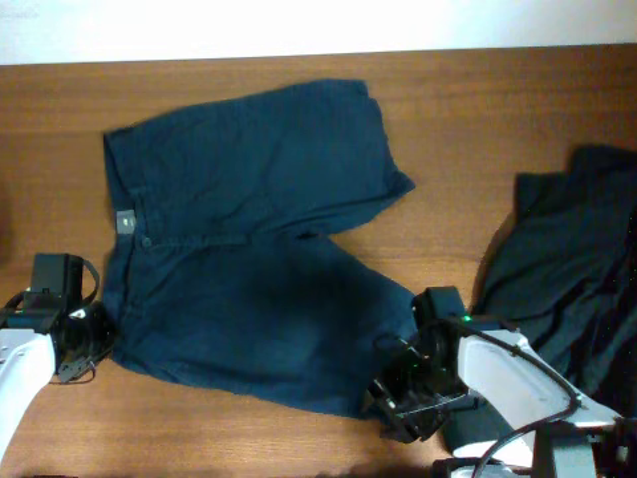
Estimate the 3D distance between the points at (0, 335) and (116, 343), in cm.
21.7
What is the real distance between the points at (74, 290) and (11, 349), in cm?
15.9
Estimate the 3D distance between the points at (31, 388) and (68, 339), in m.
0.077
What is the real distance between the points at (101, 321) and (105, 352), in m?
0.041
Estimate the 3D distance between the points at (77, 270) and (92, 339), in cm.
9.7
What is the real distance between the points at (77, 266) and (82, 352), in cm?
10.8
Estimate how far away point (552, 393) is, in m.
0.510
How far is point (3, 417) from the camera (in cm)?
50.9
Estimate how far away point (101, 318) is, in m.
0.807
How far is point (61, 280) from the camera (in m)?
0.698
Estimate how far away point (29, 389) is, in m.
0.573
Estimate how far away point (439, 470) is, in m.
0.717
